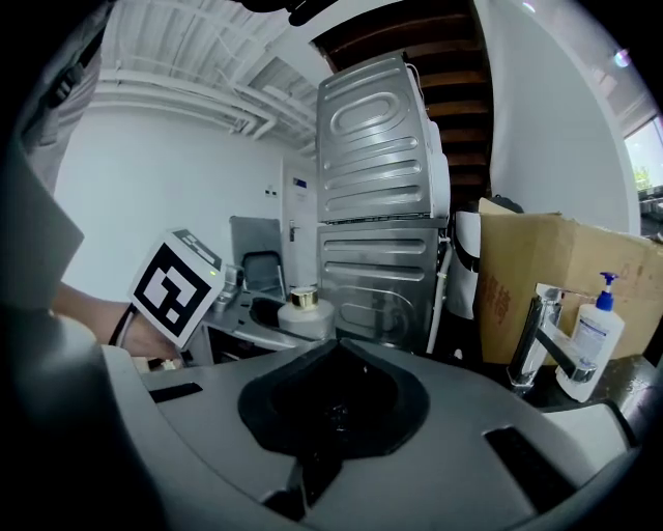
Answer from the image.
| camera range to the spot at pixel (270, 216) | 2.01 meters |
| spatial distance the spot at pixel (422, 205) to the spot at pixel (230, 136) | 2.27 meters |
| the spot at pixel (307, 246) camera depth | 2.63 meters |
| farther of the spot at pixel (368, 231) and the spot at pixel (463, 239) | The spot at pixel (463, 239) |
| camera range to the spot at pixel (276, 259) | 1.91 meters |
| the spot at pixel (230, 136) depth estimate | 1.37 meters |
